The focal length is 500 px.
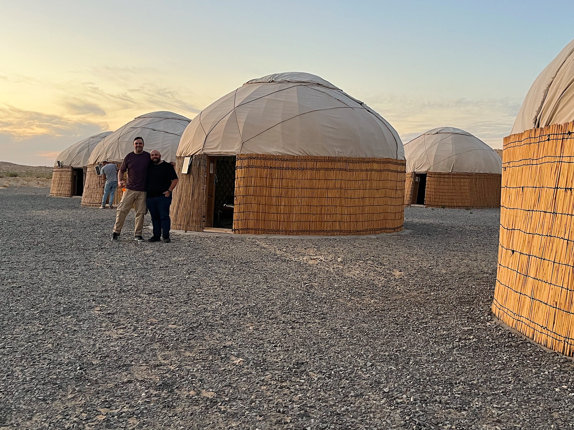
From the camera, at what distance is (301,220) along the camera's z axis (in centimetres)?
809

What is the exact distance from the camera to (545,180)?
3070 mm

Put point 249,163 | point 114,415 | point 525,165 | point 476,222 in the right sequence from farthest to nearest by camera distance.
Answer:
1. point 476,222
2. point 249,163
3. point 525,165
4. point 114,415

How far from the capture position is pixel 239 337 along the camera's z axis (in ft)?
10.1

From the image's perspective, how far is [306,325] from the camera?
3369 mm

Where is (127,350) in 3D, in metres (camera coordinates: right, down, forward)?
(-0.91, 0.77, 2.84)

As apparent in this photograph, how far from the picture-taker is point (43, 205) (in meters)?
14.5

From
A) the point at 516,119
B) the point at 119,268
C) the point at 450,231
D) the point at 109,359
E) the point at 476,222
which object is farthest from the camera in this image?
the point at 476,222

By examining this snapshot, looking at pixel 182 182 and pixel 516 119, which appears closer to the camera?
pixel 516 119

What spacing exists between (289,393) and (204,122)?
709 centimetres

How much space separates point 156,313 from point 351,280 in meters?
2.03

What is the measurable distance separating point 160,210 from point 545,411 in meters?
5.93

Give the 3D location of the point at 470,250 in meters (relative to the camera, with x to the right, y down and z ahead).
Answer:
(2.61, 0.51, 7.06)

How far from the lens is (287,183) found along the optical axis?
7.98 meters

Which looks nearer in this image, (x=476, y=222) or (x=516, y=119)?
(x=516, y=119)

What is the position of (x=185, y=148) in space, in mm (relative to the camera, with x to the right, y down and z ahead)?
(-1810, -1199, 8906)

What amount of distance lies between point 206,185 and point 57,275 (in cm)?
397

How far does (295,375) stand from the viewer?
2.51 meters

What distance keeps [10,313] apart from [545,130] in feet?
12.3

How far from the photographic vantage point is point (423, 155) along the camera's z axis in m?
17.8

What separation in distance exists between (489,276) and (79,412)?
4.30 metres

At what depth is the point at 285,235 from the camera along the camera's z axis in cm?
807

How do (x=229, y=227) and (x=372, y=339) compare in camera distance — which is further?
(x=229, y=227)
